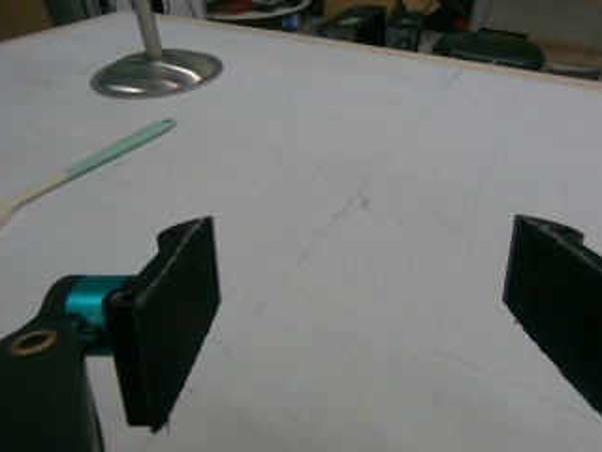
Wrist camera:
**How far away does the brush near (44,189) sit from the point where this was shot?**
306 millimeters

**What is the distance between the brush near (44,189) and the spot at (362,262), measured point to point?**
238 millimeters

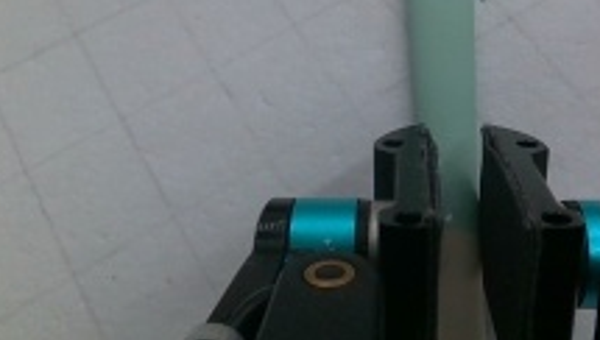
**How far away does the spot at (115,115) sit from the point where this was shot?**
129 millimeters

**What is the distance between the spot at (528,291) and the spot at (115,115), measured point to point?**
91 millimeters

